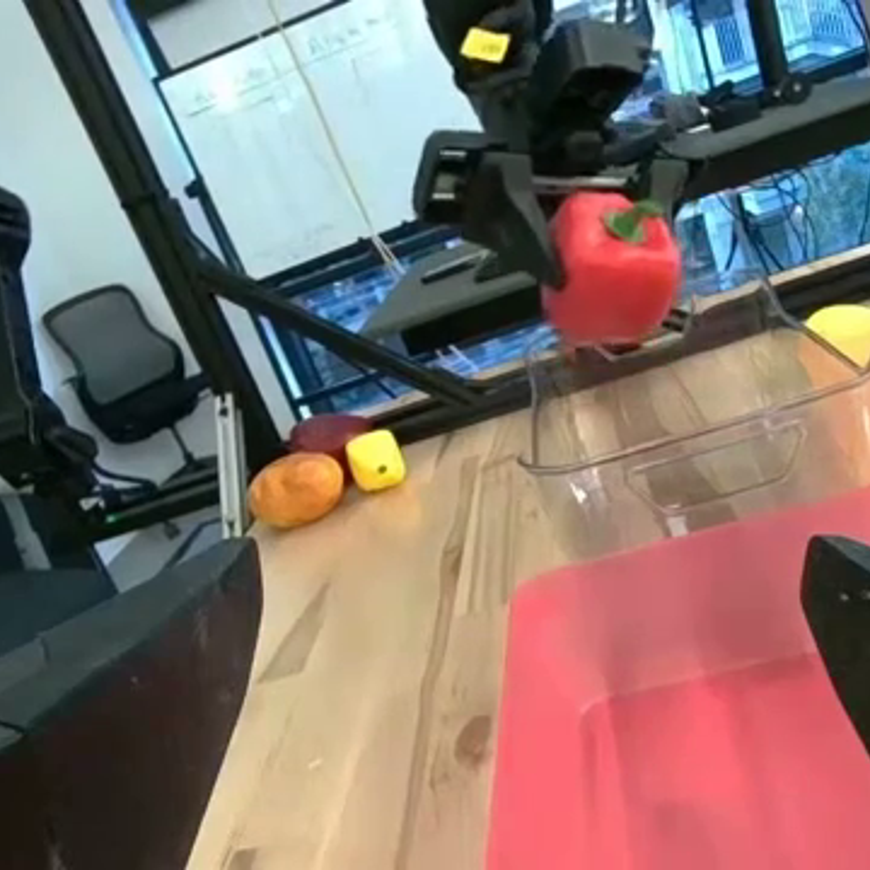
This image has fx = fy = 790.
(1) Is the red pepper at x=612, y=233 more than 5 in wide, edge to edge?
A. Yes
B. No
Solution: B. No
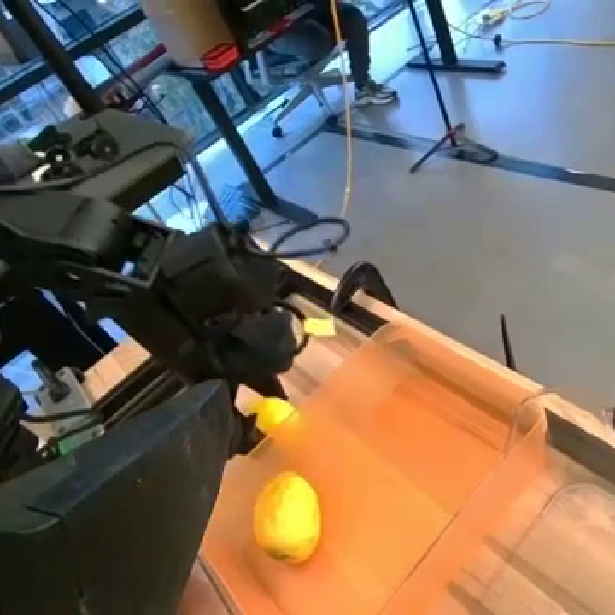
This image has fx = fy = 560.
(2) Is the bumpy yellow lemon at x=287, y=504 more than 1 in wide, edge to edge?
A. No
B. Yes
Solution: B. Yes
